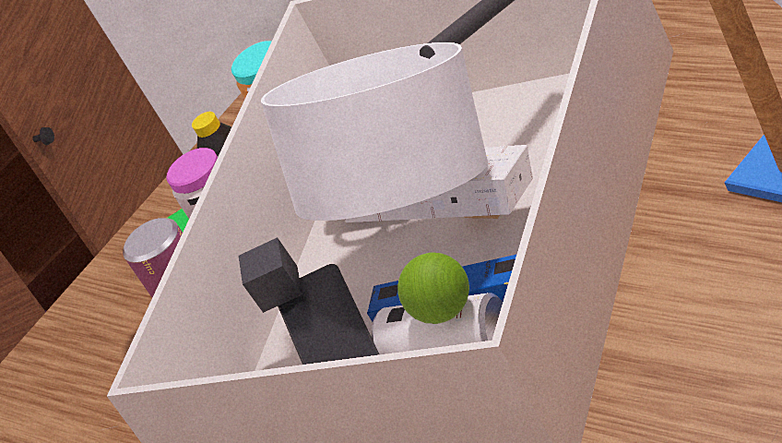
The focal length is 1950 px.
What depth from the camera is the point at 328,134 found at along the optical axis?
1796 millimetres

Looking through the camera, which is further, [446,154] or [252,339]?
[252,339]

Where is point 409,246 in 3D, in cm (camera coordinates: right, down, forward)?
(2.0, 2.7, 205.5)

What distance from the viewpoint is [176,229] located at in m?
2.052

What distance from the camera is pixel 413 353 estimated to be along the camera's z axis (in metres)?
1.652

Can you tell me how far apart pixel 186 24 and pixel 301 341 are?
2245 millimetres

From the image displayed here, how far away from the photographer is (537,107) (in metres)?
2.145

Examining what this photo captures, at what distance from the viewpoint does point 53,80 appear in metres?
3.016

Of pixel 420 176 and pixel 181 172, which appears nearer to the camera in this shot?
pixel 420 176

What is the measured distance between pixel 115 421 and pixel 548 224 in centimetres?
57.1

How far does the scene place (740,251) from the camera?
6.011 ft

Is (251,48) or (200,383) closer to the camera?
(200,383)

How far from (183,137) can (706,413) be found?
214.2cm

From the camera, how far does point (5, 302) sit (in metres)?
2.919

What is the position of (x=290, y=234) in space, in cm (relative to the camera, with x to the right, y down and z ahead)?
(-10.9, 1.5, 211.6)

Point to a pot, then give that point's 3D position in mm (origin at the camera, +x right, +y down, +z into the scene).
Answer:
[381,126], at (-9, -87, 1788)

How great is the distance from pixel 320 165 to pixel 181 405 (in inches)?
10.07

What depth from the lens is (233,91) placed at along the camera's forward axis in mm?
3753

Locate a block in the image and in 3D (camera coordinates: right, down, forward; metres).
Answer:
(269, 275), at (-0.118, 0.053, 1.898)
